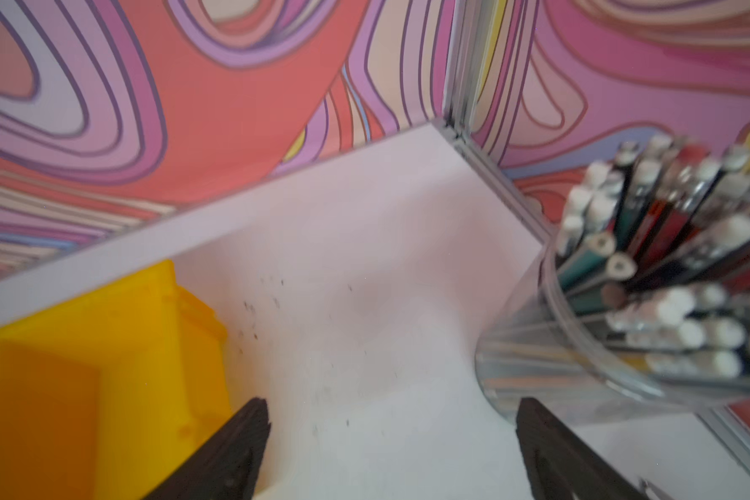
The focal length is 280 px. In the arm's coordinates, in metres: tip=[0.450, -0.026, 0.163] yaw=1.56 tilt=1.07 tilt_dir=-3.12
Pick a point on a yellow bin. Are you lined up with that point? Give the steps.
Yellow bin: at (114, 394)
Spot straight below the gripper: (398, 441)
Error right in the picture ≈ -0.239 m
Error up in the picture ≈ 0.034 m
Picture right, in the arm's axes = (cos(yaw), sin(yaw)) = (cos(1.56), sin(1.56)) = (0.011, 1.000)
Picture up, in the arm's axes = (-sin(yaw), cos(yaw)) = (-1.000, 0.011)
Move = error right × picture right + error up × picture up = -0.239 × (0.011, 1.000) + 0.034 × (-1.000, 0.011) = (-0.037, -0.239) m
Goal = tip + move = (0.450, -0.026) + (-0.037, -0.239) = (0.413, -0.265) m
Distance to move = √((-0.037)² + (-0.239)²) = 0.242 m
Lined up (within 0.02 m)? 0.242 ≥ 0.02, so no
